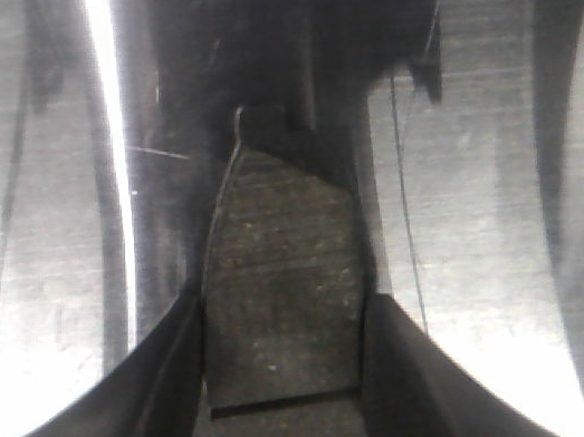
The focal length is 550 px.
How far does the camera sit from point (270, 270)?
109 mm

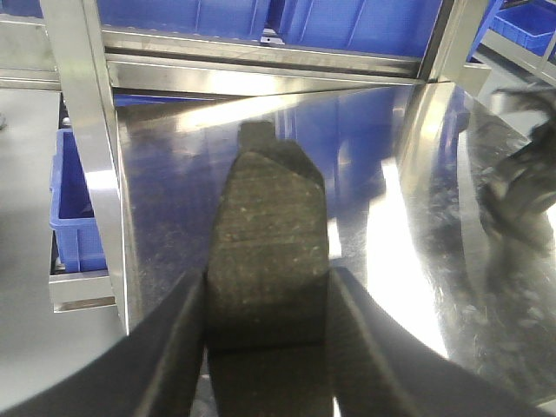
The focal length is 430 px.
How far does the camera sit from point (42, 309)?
1364 mm

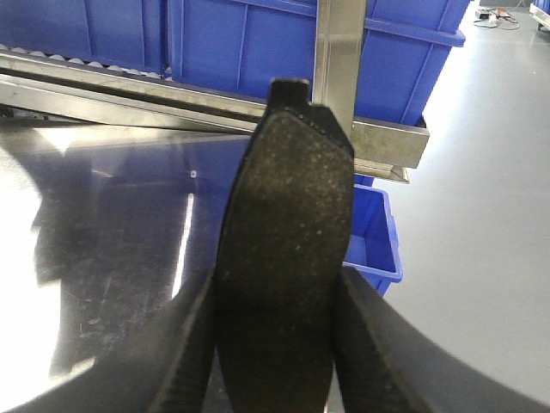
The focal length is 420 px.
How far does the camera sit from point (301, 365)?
117 mm

